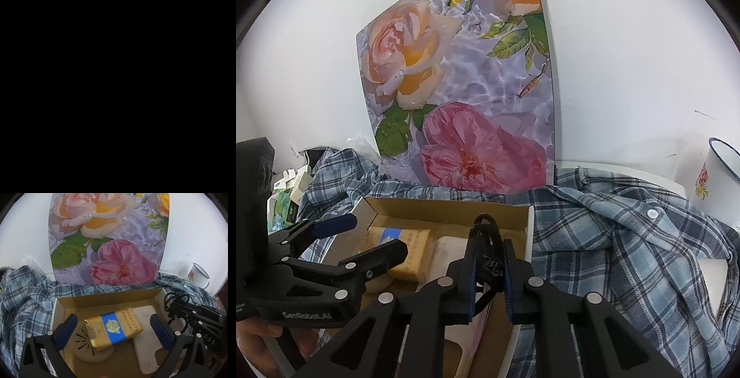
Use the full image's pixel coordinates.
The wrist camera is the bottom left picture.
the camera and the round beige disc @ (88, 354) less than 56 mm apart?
no
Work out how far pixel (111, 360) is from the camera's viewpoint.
roughly 11 cm
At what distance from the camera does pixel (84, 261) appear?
roughly 19 cm
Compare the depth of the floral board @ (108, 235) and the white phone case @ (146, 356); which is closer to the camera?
the white phone case
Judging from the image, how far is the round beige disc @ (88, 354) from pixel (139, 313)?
roughly 12 cm
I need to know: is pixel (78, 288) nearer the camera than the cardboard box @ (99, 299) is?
no
